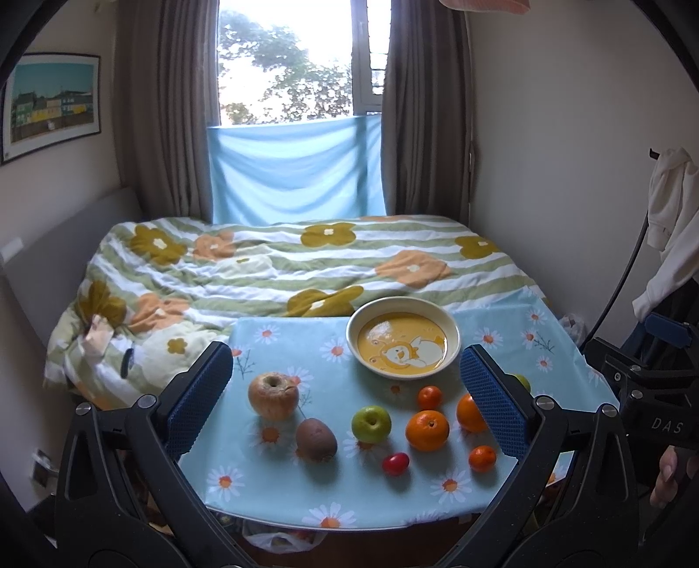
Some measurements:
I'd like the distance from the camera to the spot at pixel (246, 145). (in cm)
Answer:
145.1 cm.
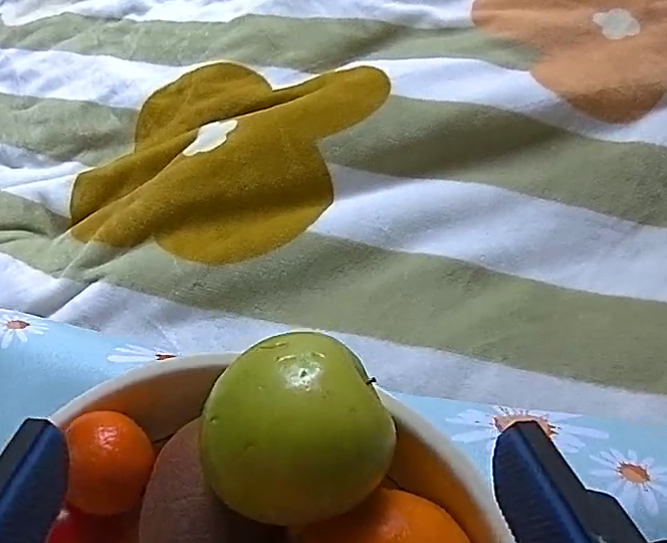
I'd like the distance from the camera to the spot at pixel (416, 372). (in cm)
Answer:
41.2 cm.
